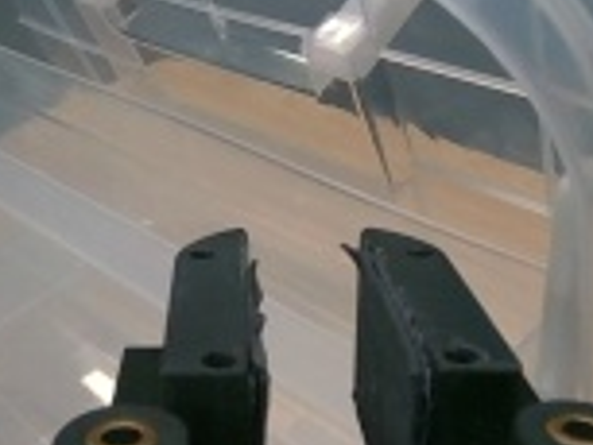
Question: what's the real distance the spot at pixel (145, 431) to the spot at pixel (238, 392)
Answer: About 1.0 centimeters

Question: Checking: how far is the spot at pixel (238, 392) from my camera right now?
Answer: About 7.5 centimeters

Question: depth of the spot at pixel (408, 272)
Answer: About 9.6 centimeters

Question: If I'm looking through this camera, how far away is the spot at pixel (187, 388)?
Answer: About 7.5 centimeters

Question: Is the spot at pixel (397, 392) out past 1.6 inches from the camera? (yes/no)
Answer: Yes

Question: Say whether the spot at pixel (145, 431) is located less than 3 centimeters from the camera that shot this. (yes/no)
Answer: No

